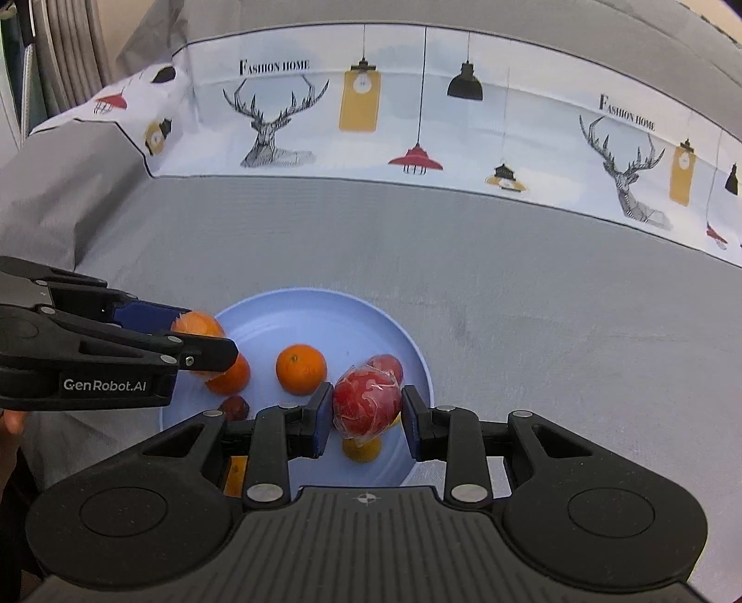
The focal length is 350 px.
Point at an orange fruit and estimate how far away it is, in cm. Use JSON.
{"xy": [300, 365], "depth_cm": 23.9}
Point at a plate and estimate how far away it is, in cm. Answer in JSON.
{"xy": [341, 325], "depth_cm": 28.9}
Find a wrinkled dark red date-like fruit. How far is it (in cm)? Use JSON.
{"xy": [238, 407], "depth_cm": 23.1}
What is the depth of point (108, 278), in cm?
33.9
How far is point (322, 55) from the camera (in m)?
0.456
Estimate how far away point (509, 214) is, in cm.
41.0
